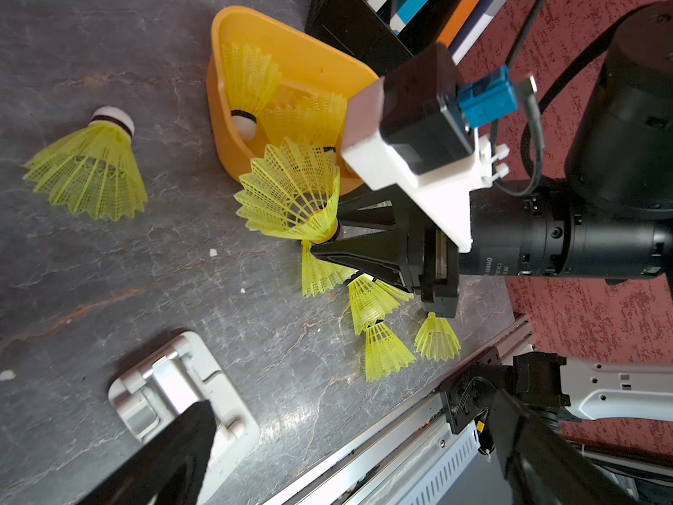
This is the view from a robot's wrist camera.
What's the distance to pixel 278,194 from the camera position in mm? Return JSON. -> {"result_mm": 187}
I'd like the distance from the camera to pixel 391,425. Measure in mm. Return JSON. -> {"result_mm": 371}
Let me know how far beyond pixel 182,145 pixel 402,405 sits along the viewing direction. Measure in mm. Return JSON. -> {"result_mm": 104}
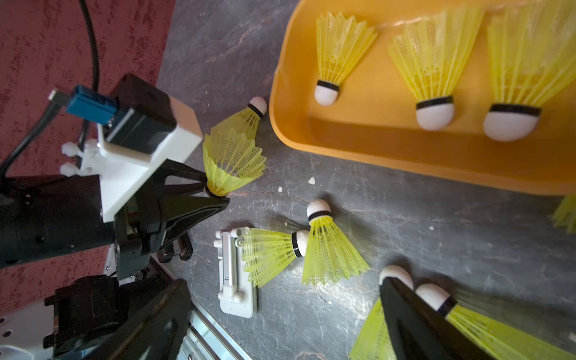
What's the distance to pixel 423,54 from the camera position in mm? Return JSON. -> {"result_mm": 161}
I'd like the distance from the camera to pixel 522,240. Measure in mm. Return JSON. -> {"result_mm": 152}
